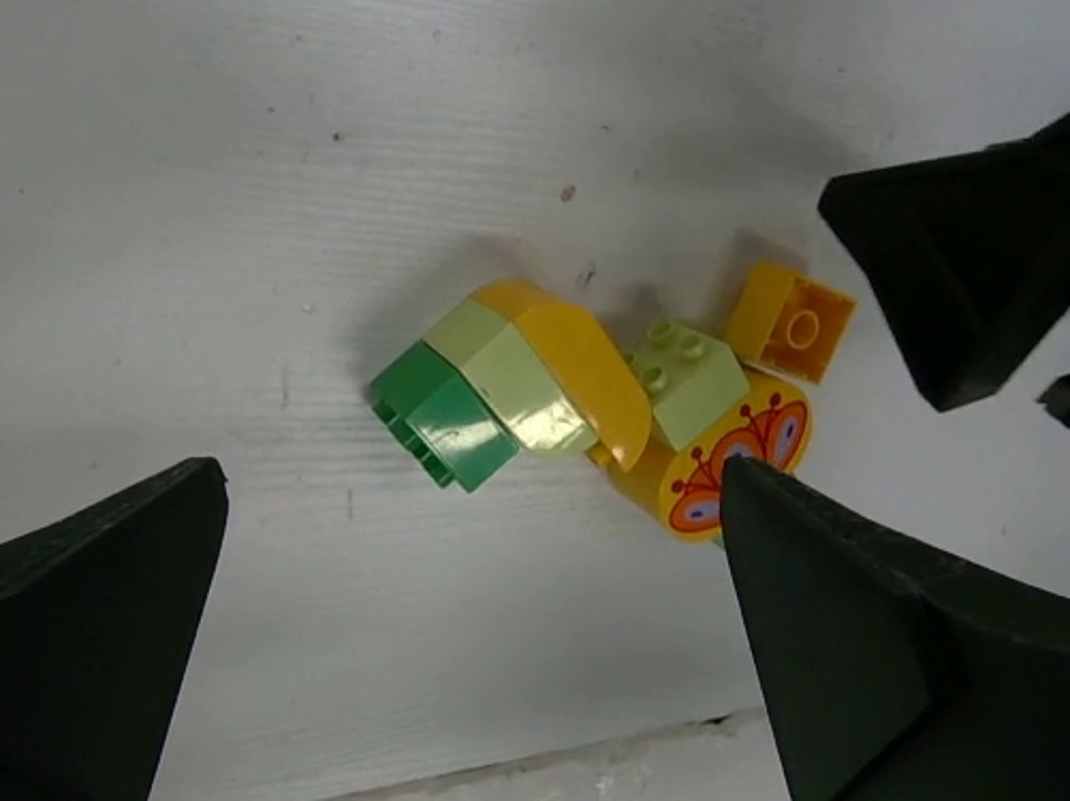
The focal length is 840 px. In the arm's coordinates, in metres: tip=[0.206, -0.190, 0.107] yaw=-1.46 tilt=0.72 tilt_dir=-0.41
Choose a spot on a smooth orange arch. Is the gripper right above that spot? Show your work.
Smooth orange arch: at (584, 385)
Going straight down, the gripper lands at: (340, 355)
Gap right in the picture ≈ 0.061 m
Gap up in the picture ≈ -0.008 m
Picture right, in the arm's axes = (cos(yaw), sin(yaw)) = (cos(-1.46), sin(-1.46)) = (0.111, -0.994)
Picture up, in the arm's axes = (-sin(yaw), cos(yaw)) = (0.994, 0.111)
Move = gap right · picture right + gap up · picture up = 0.061 · (0.111, -0.994) + (-0.008) · (0.994, 0.111) = (-0.001, -0.062) m
New position = tip + move = (0.206, -0.190) + (-0.001, -0.062) = (0.205, -0.252) m
Distance to move = √((-0.001)² + (-0.062)²) = 0.062 m
Lined up (within 0.02 m)? 0.062 ≥ 0.02, so no
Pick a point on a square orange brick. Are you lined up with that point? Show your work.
Square orange brick: at (793, 317)
Going straight down, the gripper lands at: (340, 355)
Gap right in the picture ≈ 0.144 m
Gap up in the picture ≈ 0.002 m
Picture right, in the arm's axes = (cos(yaw), sin(yaw)) = (cos(-1.46), sin(-1.46)) = (0.111, -0.994)
Picture up, in the arm's axes = (-sin(yaw), cos(yaw)) = (0.994, 0.111)
Move = gap right · picture right + gap up · picture up = 0.144 · (0.111, -0.994) + 0.002 · (0.994, 0.111) = (0.018, -0.143) m
New position = tip + move = (0.206, -0.190) + (0.018, -0.143) = (0.224, -0.333) m
Distance to move = √(0.018² + (-0.143)²) = 0.144 m
Lined up (within 0.02 m)? 0.144 ≥ 0.02, so no
